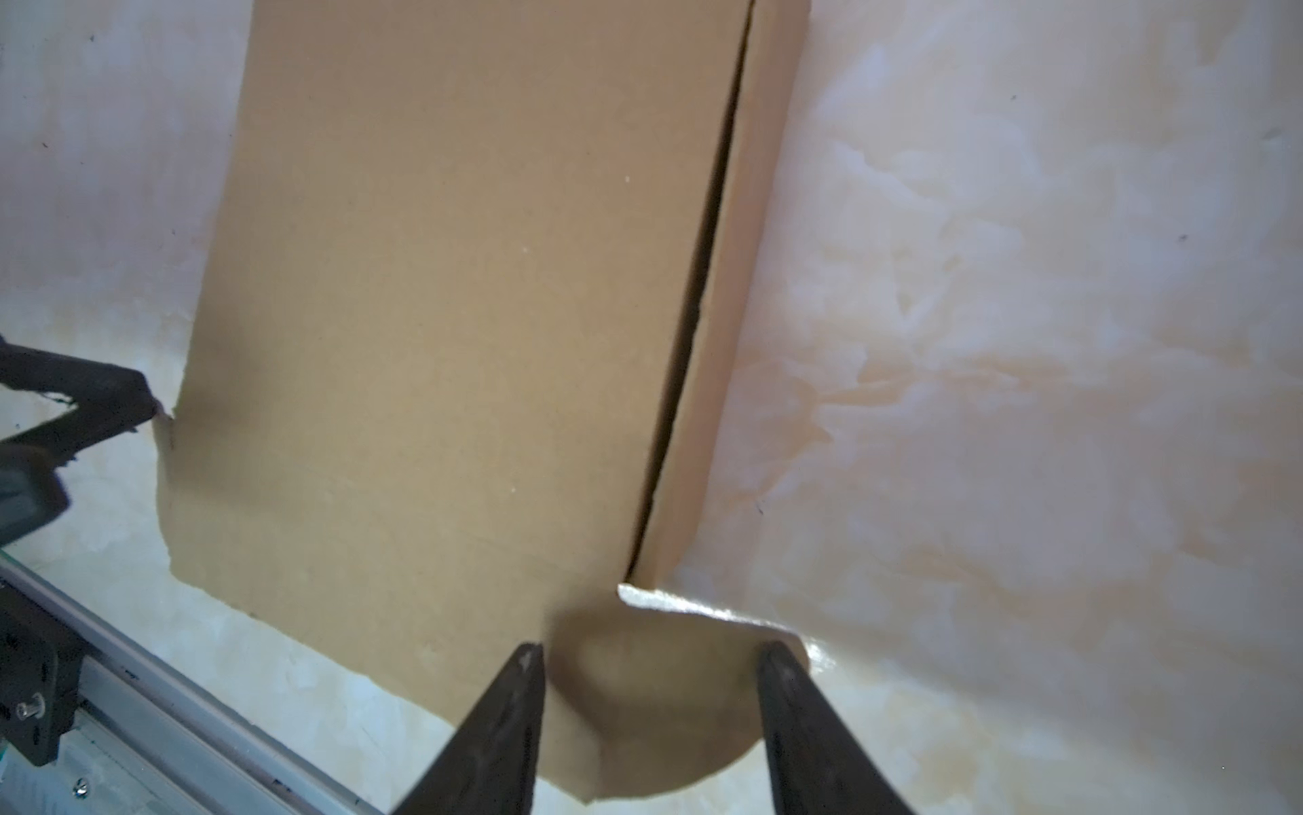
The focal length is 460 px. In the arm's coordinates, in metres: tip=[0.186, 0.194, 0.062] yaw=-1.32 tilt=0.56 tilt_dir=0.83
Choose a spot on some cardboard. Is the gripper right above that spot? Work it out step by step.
Cardboard: pixel (436, 445)
Going straight down, the gripper lands at: (646, 664)
Gap right in the image ≈ -0.050 m
Gap up in the image ≈ 0.043 m
Image right, in the arm's axes = (cos(yaw), sin(yaw)) = (cos(-1.32), sin(-1.32)) = (0.248, -0.969)
Image up, in the arm's axes = (-sin(yaw), cos(yaw)) = (0.969, 0.248)
Move = gap right × image right + gap up × image up = -0.050 × (0.248, -0.969) + 0.043 × (0.969, 0.248) = (0.029, 0.059) m
Target = tip + move = (0.186, 0.194) + (0.029, 0.059) = (0.215, 0.253) m
Distance to move = √(0.029² + 0.059²) = 0.066 m
Lined up (within 0.02 m)? 0.066 ≥ 0.02, so no
